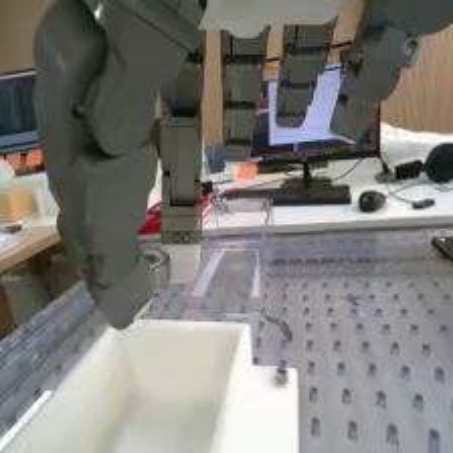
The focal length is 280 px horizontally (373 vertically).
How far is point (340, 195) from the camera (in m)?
0.884
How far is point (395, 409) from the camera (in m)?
0.191
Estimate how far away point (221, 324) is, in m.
0.190
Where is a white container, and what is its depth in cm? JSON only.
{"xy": [152, 385], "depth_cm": 20.8}
